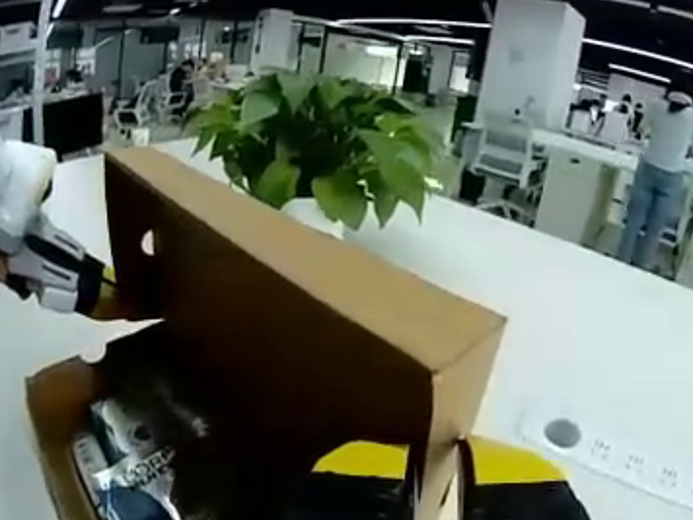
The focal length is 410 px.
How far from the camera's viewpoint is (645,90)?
450.9 cm

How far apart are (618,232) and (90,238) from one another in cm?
347.4

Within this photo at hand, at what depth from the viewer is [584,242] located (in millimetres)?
2779

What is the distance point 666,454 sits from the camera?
30.3cm

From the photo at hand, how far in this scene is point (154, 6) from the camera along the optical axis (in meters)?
5.118

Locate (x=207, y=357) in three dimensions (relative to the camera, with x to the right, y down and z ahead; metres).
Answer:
(-0.108, 0.073, 0.296)

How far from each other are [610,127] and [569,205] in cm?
263.7

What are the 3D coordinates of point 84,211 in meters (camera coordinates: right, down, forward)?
(-0.628, -0.103, 0.827)

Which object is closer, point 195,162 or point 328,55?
point 195,162

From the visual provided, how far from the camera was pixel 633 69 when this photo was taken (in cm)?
453.0

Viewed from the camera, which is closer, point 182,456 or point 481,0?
point 182,456

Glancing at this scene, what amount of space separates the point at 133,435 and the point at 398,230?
66.3 centimetres

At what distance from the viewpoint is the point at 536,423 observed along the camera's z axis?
374mm

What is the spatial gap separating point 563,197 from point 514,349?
2.715 m

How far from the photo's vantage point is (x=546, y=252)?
31.25 inches

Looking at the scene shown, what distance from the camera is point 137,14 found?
5.014m

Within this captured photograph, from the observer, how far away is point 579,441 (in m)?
0.344

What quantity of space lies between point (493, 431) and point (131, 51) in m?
6.910

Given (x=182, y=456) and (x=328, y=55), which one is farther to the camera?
(x=328, y=55)

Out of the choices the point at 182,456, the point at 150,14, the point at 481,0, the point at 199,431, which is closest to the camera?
the point at 182,456

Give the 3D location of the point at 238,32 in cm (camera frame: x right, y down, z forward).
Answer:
(-198.2, -369.5, 596.9)

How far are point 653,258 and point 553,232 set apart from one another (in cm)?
83.1

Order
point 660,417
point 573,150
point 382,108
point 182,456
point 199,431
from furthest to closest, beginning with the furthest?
point 573,150 → point 382,108 → point 660,417 → point 199,431 → point 182,456
